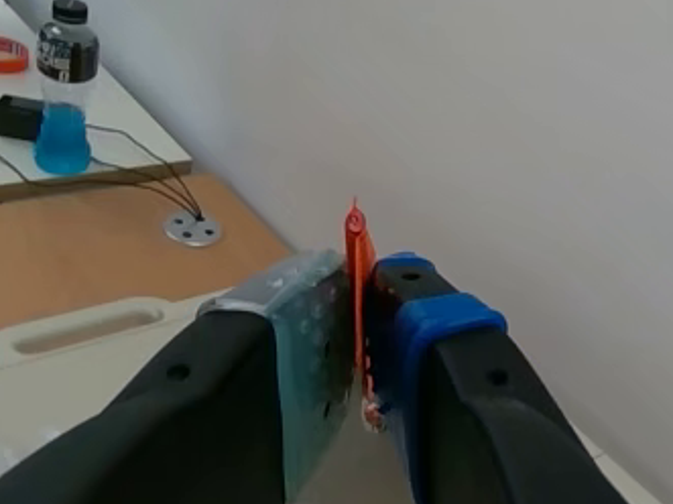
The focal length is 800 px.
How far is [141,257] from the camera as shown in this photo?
1002 mm

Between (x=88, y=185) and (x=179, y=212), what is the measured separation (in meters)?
0.12

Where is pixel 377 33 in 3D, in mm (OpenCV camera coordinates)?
(46, -239, 874)

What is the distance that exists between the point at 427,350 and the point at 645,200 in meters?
0.62

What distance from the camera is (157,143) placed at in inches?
47.78

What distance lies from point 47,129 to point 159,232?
0.665 feet

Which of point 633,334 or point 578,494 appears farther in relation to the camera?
point 633,334

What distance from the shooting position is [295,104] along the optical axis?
3.330ft

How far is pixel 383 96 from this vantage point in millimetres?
889

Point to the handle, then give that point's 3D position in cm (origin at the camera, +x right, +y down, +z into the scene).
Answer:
[358, 261], at (0.4, 0.1, 12.7)

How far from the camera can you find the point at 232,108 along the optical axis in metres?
1.12

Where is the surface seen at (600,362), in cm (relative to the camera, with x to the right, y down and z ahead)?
(25.0, 10.5, 72.9)

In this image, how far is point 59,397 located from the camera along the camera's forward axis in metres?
0.52

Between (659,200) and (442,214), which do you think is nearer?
(659,200)

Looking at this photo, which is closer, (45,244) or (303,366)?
(303,366)

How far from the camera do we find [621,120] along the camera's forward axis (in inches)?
26.14

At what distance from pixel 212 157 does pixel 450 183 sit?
1.542ft

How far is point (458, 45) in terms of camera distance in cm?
78.8
